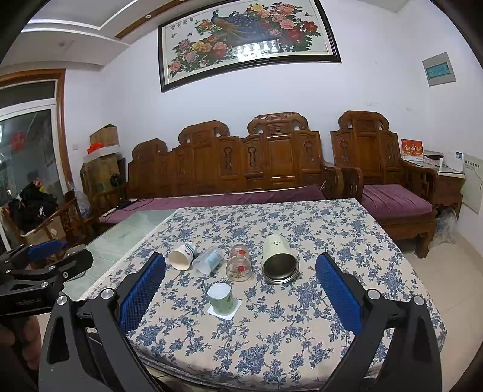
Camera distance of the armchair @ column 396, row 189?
Depth: 108 cm.

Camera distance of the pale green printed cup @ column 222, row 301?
Depth: 34 cm.

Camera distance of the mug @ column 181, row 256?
Depth: 52 cm.

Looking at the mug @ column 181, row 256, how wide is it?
Around 6 cm across.

